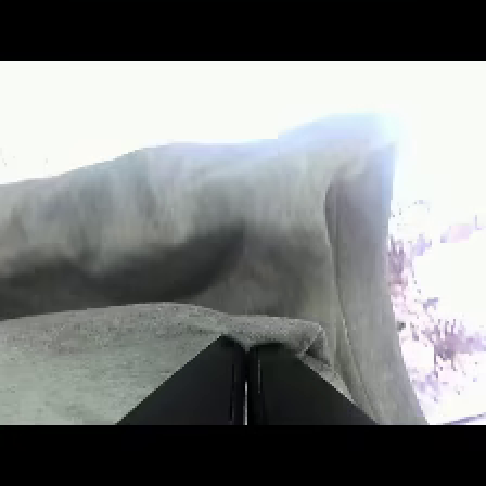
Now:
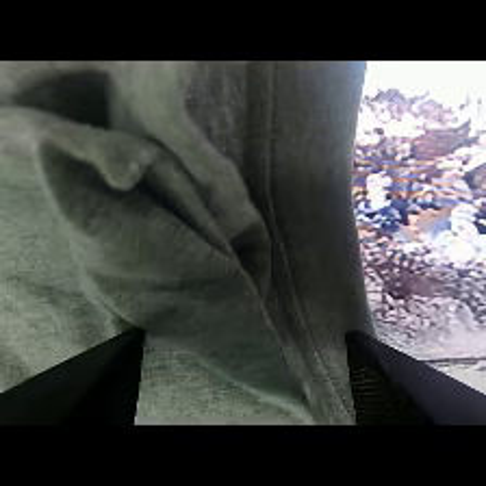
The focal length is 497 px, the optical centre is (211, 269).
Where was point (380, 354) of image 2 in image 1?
on the gripper
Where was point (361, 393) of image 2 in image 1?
moved
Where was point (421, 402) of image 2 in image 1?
on the gripper
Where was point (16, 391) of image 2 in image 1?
on the gripper
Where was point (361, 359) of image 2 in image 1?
on the gripper
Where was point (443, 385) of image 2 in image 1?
on the gripper
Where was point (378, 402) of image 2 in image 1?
on the gripper
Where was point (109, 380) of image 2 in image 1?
on the gripper
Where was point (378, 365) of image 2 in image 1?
on the gripper
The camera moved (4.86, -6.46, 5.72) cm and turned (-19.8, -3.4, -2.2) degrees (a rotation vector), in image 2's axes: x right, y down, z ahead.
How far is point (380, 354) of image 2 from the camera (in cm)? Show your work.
Same point in image 1: it moves with the camera, so can't triangulate
Depth by eye ≈ 14.3 cm
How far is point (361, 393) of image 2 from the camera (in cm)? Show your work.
Same point in image 1: it moved, so can't triangulate
Depth by eye ≈ 15.9 cm
